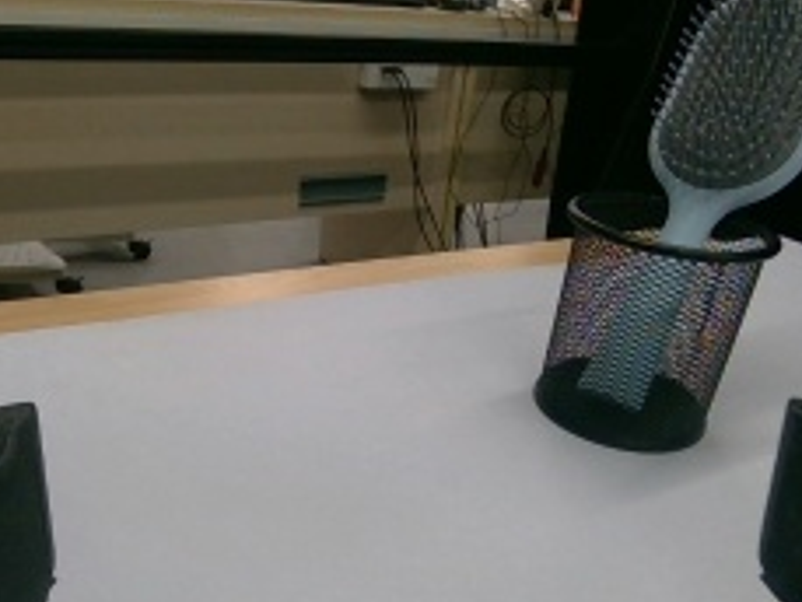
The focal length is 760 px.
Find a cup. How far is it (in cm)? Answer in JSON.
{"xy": [653, 299], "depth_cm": 31.6}
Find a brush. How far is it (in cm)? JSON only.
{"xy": [772, 43], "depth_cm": 33.5}
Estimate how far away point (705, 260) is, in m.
0.301
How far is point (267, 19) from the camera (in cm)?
136.5
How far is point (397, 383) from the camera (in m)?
0.390
